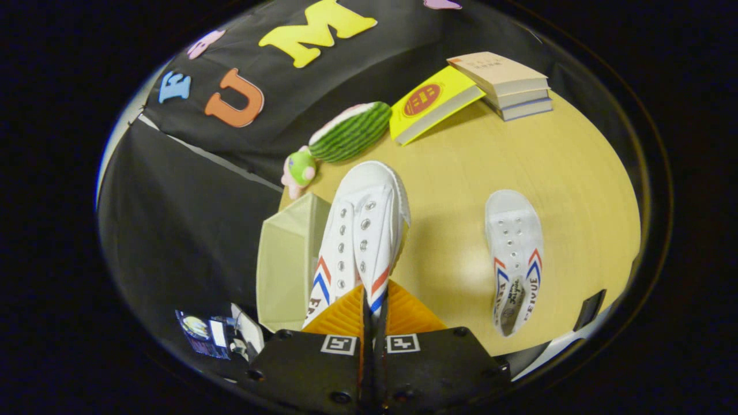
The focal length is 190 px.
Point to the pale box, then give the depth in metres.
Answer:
(286, 270), 0.382 metres

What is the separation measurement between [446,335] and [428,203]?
1.041 feet

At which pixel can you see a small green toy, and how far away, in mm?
(300, 168), 597 mm

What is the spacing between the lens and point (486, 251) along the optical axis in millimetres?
252

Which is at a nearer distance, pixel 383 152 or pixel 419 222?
pixel 419 222

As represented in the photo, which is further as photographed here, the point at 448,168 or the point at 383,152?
the point at 383,152

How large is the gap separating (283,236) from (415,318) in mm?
411

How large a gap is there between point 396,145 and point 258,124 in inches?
25.35

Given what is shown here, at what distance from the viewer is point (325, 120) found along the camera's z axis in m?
0.664

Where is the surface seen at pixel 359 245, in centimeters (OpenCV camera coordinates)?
(-1.1, 3.1, 13.7)

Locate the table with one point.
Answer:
[553,190]

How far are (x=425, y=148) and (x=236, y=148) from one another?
91.9cm

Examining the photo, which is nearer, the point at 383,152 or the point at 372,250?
the point at 372,250

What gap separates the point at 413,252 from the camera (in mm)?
337

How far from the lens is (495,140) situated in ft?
0.977

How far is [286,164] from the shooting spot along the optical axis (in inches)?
23.60

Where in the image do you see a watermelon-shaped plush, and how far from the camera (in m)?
(350,131), 0.457 m

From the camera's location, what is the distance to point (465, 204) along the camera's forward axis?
0.305 metres

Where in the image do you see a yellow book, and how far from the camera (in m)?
[433, 102], 0.350 m

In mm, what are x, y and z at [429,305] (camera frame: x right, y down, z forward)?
(96, 191, 271)

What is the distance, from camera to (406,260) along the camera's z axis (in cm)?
33.9

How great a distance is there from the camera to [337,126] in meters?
0.447

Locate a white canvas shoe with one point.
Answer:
[360, 230]
